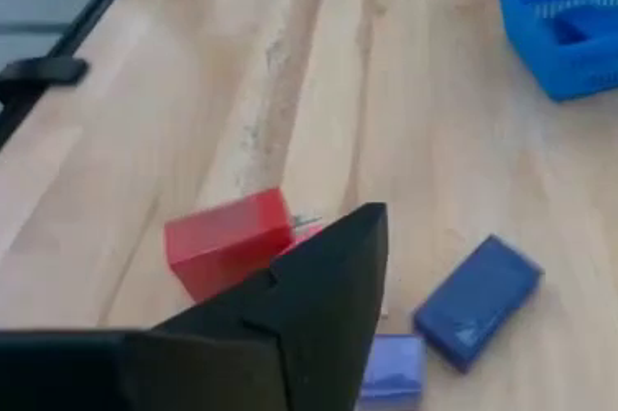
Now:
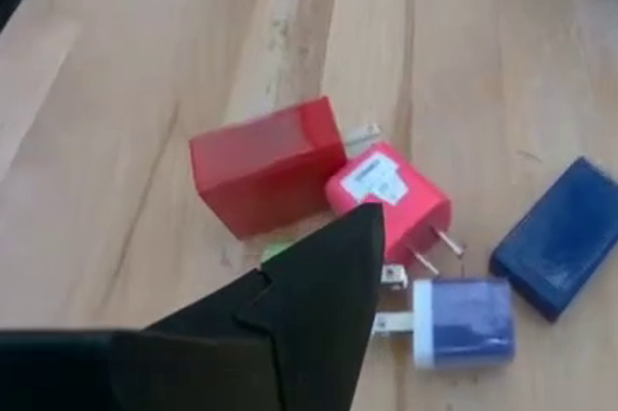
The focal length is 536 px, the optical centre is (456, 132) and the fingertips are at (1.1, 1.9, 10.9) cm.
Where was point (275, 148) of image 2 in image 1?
[235, 229]
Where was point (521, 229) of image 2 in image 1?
[439, 294]
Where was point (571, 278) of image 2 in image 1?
[476, 335]
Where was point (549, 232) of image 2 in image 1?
[461, 297]
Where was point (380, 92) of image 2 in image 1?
[332, 183]
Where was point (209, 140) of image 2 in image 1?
[181, 223]
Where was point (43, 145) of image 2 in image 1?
[37, 236]
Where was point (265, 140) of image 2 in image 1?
[227, 222]
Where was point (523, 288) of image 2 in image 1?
[437, 343]
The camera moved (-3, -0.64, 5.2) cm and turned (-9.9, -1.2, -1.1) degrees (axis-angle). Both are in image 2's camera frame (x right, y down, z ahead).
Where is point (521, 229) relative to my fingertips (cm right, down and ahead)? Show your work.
Same point in image 1: (439, 294)
Lens distortion: small
Corrected for the turn = (439, 294) rotated by (9.9, 1.2, 1.1) degrees = (449, 197)
Parallax in x = 449 − 521 = -72 px
Pixels from centre = 449 − 456 = -7 px
Depth = (focal length × move right − pixels from centre × move ahead) / parallax = (536 × (-3) − (-7) × 5.2) / (-72) = (-1608 − (-36.4)) / (-72) = -1571.6 / (-72) = 21.8 cm
Right of the camera = (x − centre x) × depth / focal length = (521 − 456) × 21.8 / 536 = 2.6 cm
Down from the camera = (y − centre y) × depth / focal length = (229 − 132) × 21.8 / 536 = 3.9 cm
From the fingertips = (right, down, depth) − fingertips = (2.6, 3.9, 21.8) − (1.1, 1.9, 10.9) = (1.5, 2.0, 10.9) cm
Between the fingers? no
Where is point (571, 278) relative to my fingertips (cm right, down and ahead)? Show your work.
Same point in image 1: (476, 335)
Lens distortion: small
Corrected for the turn = (476, 335) rotated by (9.9, 1.2, 1.1) degrees = (483, 235)
Parallax in x = 483 − 571 = -88 px
Pixels from centre = 483 − 456 = 27 px
Depth = (focal length × move right − pixels from centre × move ahead) / parallax = (536 × (-3) − 27 × 5.2) / (-88) = (-1608 − 140.4) / (-88) = -1748.4 / (-88) = 19.9 cm
Right of the camera = (x − centre x) × depth / focal length = (571 − 456) × 19.9 / 536 = 4.3 cm
Down from the camera = (y − centre y) × depth / focal length = (278 − 132) × 19.9 / 536 = 5.4 cm
From the fingertips = (right, down, depth) − fingertips = (4.3, 5.4, 19.9) − (1.1, 1.9, 10.9) = (3.2, 3.5, 9.0) cm
Between the fingers? no
